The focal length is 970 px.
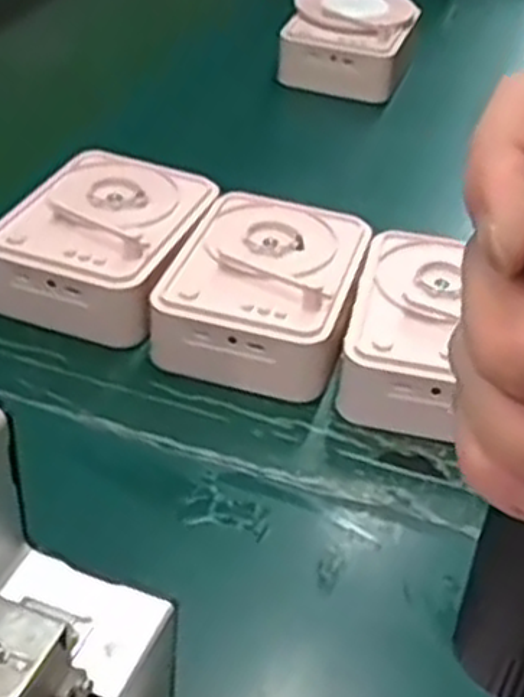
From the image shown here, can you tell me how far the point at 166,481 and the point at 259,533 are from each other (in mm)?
53

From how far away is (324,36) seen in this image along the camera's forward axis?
2.593 ft

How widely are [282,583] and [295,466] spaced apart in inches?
2.70

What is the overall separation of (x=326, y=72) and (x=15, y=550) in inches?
22.10

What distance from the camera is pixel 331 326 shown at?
0.497m

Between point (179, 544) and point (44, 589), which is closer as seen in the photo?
point (44, 589)

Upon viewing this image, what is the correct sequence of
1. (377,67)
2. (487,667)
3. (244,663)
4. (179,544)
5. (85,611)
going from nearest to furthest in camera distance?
(487,667)
(85,611)
(244,663)
(179,544)
(377,67)

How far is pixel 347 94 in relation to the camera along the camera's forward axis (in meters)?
0.796

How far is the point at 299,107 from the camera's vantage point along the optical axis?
79.4cm

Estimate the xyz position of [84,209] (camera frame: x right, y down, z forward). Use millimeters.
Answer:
(-101, -79, 564)

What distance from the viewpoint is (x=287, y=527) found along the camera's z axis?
44.7 cm

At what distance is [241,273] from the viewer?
52.0 cm

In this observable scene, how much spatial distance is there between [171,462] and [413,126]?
0.403 m

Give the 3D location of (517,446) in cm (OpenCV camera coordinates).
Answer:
(5.3, 2.0, 19.7)

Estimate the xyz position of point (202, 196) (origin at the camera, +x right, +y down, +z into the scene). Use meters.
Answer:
(-0.035, -0.091, 0.590)

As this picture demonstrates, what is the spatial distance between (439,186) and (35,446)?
0.390 metres

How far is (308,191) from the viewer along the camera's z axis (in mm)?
757

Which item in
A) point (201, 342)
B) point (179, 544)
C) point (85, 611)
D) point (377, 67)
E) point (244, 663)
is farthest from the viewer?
point (377, 67)

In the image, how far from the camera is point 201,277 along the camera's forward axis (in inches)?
20.51

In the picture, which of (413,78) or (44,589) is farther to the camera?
(413,78)

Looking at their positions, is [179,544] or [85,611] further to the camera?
[179,544]

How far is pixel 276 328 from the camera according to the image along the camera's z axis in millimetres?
494

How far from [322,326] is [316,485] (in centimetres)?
8.2
